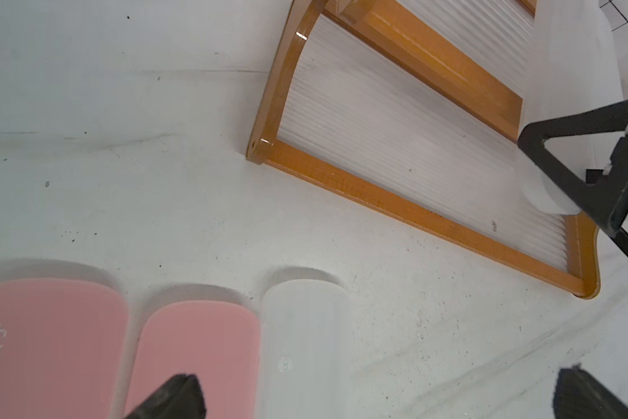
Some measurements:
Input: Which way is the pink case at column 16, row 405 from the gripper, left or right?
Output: left
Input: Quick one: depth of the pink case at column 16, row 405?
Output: approx. 19.7 cm
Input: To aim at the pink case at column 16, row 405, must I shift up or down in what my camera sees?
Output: down
